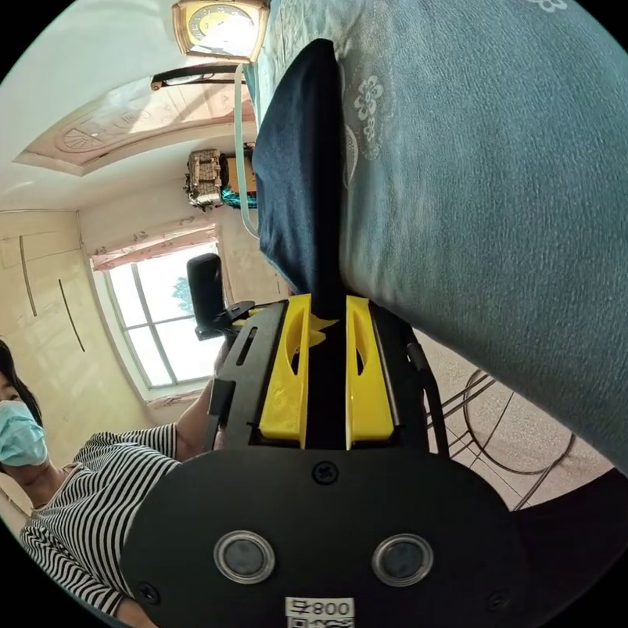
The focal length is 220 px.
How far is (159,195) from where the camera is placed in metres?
2.608

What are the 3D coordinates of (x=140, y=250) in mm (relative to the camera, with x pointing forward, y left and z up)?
(2902, 2884, 1001)

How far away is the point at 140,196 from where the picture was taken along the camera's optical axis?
250.6cm

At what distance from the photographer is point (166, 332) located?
12.146 feet

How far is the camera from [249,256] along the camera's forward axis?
138.54 inches

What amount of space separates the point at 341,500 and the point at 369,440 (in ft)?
0.076

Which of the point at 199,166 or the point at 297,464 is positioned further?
the point at 199,166

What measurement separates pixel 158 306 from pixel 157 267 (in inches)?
28.41

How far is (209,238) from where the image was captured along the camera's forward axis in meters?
3.189

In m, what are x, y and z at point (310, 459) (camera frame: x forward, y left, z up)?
(0.049, 0.001, -0.037)

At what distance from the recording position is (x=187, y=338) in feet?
12.779

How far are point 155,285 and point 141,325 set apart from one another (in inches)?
35.18

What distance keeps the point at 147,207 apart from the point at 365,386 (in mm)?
4024

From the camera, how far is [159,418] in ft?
12.913

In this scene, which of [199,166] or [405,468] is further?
[199,166]

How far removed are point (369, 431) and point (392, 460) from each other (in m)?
0.014

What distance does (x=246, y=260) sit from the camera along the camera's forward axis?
352.0cm

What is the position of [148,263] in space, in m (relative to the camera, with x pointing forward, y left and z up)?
(3.137, 2.878, 0.838)

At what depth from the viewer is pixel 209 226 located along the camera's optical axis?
10.140 ft

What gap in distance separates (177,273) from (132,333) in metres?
1.630
